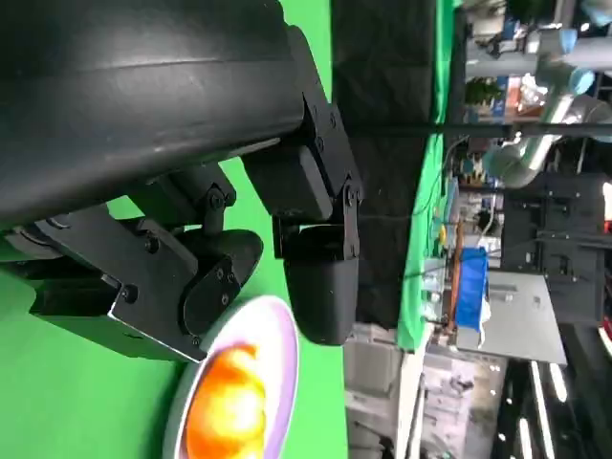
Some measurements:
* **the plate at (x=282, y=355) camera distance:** 0.41 metres
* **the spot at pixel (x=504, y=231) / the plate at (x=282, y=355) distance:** 2.41 metres
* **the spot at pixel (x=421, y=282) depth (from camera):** 1.07 metres
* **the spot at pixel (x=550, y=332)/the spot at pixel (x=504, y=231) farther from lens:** the spot at pixel (x=504, y=231)
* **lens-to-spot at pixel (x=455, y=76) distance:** 1.00 metres
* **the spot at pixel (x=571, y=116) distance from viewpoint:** 1.52 metres
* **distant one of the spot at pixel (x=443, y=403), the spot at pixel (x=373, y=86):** the spot at pixel (x=443, y=403)
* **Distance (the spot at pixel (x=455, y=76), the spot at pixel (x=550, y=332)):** 1.04 metres
